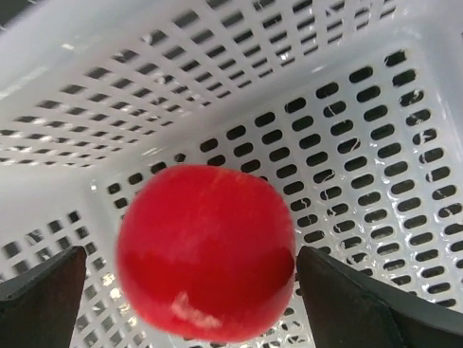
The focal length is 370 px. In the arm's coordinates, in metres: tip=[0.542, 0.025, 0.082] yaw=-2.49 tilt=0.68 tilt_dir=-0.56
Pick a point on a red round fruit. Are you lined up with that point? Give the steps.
Red round fruit: at (204, 250)
Going straight down, the gripper lands at: (190, 256)
Error right in the picture ≈ 0.008 m
Error up in the picture ≈ 0.008 m
Picture right, in the arm's axes = (cos(yaw), sin(yaw)) = (cos(-2.49), sin(-2.49)) = (-0.795, -0.606)
Picture up, in the arm's axes = (-sin(yaw), cos(yaw)) = (0.606, -0.795)
Move = error right × picture right + error up × picture up = 0.008 × (-0.795, -0.606) + 0.008 × (0.606, -0.795) = (-0.002, -0.011) m
Goal = tip + move = (0.542, 0.025) + (-0.002, -0.011) = (0.540, 0.014) m
Length of the move = √((-0.002)² + (-0.011)²) = 0.011 m
Lined up (within 0.02 m)? 0.011 < 0.02, so yes
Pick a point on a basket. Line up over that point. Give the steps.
Basket: at (344, 89)
Going straight down, the gripper lands at: (190, 256)
Error right in the picture ≈ 0.058 m
Error up in the picture ≈ 0.066 m
Picture right, in the arm's axes = (cos(yaw), sin(yaw)) = (cos(-2.49), sin(-2.49)) = (-0.795, -0.606)
Picture up, in the arm's axes = (-sin(yaw), cos(yaw)) = (0.606, -0.795)
Move = error right × picture right + error up × picture up = 0.058 × (-0.795, -0.606) + 0.066 × (0.606, -0.795) = (-0.006, -0.088) m
Goal = tip + move = (0.542, 0.025) + (-0.006, -0.088) = (0.536, -0.063) m
Length of the move = √((-0.006)² + (-0.088)²) = 0.088 m
Already lined up (within 0.02 m)? 0.088 ≥ 0.02, so no
